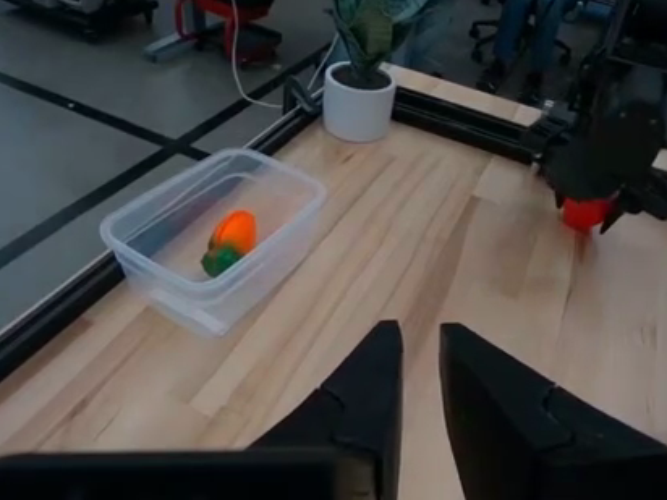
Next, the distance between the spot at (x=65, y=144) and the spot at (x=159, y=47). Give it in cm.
97.5
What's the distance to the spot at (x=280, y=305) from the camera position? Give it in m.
0.494
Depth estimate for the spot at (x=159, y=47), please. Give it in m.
2.934
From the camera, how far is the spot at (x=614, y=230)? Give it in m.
0.621
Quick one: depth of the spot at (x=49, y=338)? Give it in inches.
17.7
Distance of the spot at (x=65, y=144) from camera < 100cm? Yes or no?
no
